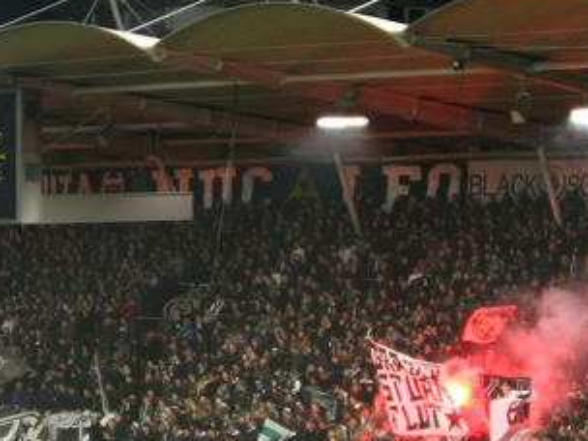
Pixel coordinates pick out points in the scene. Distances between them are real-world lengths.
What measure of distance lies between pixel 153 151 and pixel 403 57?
13552mm

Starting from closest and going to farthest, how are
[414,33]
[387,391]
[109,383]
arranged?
[414,33], [387,391], [109,383]

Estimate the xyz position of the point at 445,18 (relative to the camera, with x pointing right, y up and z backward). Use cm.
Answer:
(214, 285, -2459)

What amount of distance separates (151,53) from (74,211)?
4866 millimetres

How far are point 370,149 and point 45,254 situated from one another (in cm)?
895

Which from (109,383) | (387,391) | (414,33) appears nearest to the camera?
(414,33)

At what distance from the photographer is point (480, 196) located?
38.2 metres

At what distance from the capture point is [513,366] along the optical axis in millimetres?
31818

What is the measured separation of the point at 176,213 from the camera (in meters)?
34.5

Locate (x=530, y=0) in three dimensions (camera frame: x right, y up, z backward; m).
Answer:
(3.17, 2.94, -23.43)

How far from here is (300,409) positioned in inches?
1265

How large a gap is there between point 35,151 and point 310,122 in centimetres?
833

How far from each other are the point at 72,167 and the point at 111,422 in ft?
34.1

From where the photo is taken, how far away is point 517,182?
37679mm

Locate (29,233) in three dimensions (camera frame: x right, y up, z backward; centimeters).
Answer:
(-679, -32, -4411)

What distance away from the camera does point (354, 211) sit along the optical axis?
39.0 metres

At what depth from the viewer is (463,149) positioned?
3839 centimetres

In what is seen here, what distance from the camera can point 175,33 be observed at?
2725 centimetres

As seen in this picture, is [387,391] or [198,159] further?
[198,159]

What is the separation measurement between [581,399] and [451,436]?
92.0 inches

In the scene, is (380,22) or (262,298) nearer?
(380,22)

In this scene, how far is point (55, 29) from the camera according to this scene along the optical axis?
2787 cm

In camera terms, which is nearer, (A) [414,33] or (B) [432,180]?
(A) [414,33]
